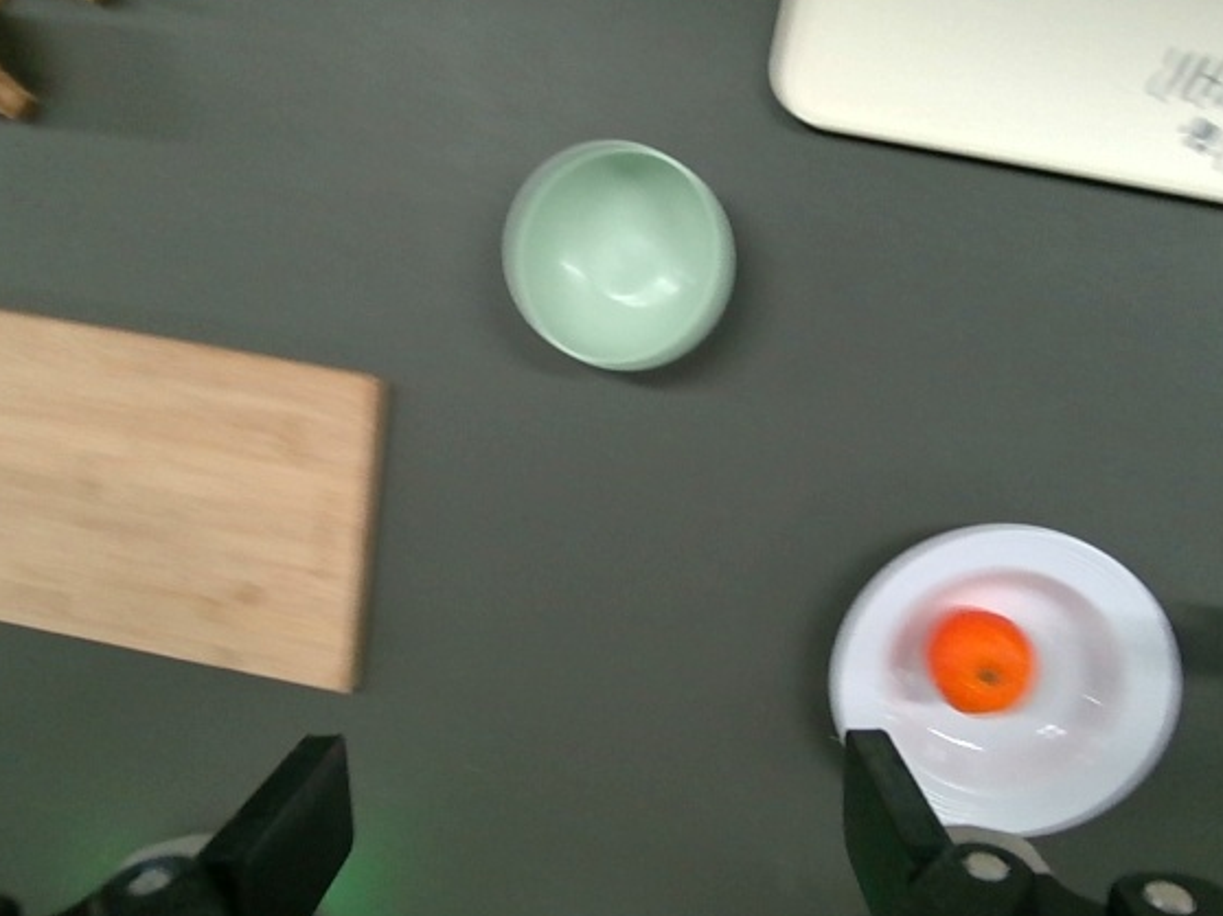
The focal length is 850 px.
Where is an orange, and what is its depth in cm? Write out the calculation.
Pixel: (980, 654)
Endpoints: (928, 661), (1035, 661)
Size in pixels = 1035 - 928 = 107 px
True size ≈ 6.7 cm
Depth = focal length × true size / size in pixels = 850 × 6.7 / 107 = 53.2 cm
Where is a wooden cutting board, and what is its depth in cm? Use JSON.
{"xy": [161, 496], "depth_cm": 62.6}
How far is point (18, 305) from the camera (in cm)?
62.7
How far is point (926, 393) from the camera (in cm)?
57.0
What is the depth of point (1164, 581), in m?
0.573
